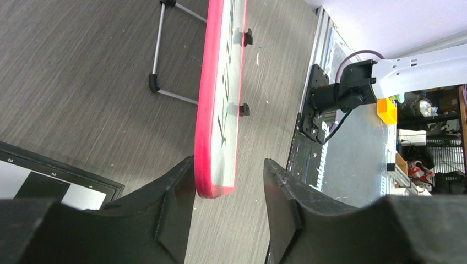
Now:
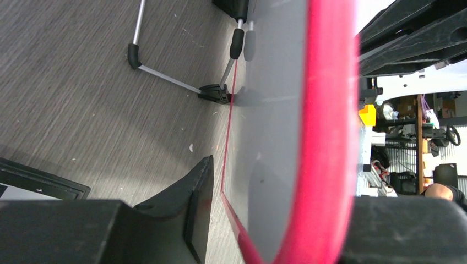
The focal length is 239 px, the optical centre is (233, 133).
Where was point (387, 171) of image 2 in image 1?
[432, 172]
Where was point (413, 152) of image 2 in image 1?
[460, 149]
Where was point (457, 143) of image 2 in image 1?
out of view
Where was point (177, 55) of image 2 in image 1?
[188, 78]
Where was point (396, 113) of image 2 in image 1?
[435, 109]
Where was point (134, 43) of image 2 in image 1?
[153, 73]
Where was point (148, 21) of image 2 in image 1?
[163, 55]
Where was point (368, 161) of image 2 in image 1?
[393, 161]
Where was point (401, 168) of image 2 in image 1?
[446, 168]
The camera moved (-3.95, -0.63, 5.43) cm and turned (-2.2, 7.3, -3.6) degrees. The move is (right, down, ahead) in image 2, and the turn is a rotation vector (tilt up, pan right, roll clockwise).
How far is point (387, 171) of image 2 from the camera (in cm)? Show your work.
In image 1: (432, 172)
Lens distortion: small
With the camera's turn undone = (432, 172) rotated by (2.2, -7.3, 3.6) degrees = (382, 170)
Disparity in x = 382 - 387 = -5 px, too small to triangulate
Depth: about 339.0 cm
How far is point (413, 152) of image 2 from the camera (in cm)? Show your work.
In image 1: (460, 149)
Lens distortion: small
With the camera's turn undone = (460, 149) rotated by (2.2, -7.3, 3.6) degrees = (407, 150)
Disparity in x = 407 - 413 = -6 px, too small to triangulate
Depth: about 309.4 cm
